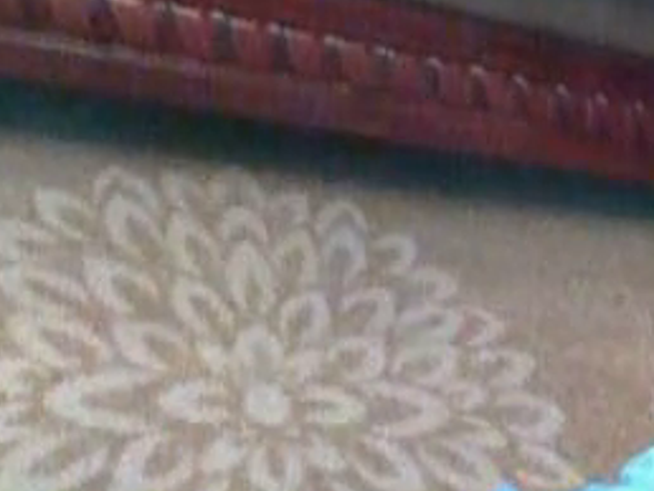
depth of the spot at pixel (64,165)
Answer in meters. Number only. 0.673
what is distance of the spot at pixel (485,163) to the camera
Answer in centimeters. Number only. 84.1
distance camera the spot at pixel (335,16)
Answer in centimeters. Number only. 61.3
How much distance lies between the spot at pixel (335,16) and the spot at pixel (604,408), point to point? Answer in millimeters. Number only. 306
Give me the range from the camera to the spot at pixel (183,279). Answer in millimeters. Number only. 614
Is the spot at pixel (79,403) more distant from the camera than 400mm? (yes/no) Yes.
